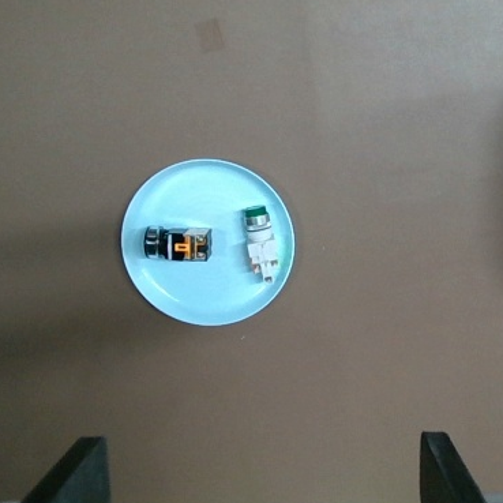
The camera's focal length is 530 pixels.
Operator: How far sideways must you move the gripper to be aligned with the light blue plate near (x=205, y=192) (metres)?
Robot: 0.094 m to the left
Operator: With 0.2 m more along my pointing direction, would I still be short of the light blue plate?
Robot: Yes
